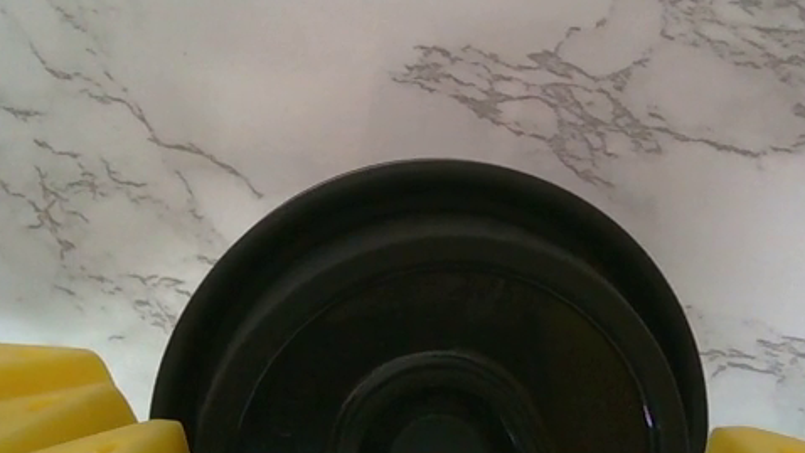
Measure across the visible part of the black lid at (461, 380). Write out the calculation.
True size ≈ 8.8 cm
Endpoints: (157, 380), (701, 380)
Size in the image = 701 - 157 = 544 px
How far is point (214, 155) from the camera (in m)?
0.180
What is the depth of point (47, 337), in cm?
19.2
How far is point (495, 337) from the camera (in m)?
0.095
